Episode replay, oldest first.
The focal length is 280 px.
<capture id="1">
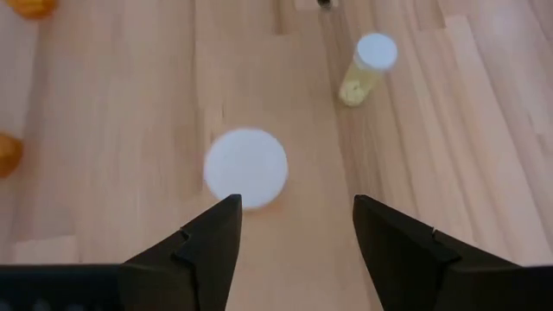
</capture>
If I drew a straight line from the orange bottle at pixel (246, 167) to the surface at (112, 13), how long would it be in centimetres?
21.8 cm
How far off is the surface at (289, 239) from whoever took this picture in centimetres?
20.3 cm
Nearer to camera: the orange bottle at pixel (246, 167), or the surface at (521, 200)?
the orange bottle at pixel (246, 167)
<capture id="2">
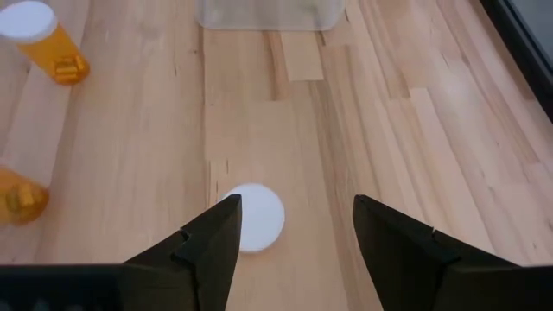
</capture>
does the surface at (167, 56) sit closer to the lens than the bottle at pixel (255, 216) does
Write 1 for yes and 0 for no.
0
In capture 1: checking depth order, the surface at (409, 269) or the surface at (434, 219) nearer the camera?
the surface at (409, 269)
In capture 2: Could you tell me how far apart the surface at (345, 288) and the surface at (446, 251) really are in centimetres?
18.7 cm
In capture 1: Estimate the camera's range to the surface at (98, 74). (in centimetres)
23.8 cm
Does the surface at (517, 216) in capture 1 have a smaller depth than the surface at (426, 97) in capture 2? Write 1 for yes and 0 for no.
1
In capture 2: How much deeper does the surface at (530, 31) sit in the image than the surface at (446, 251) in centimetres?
28.9 cm
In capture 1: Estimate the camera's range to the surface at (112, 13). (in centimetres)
25.5 cm
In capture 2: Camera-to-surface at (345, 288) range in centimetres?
22.9 cm
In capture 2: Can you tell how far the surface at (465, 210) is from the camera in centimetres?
26.6 cm
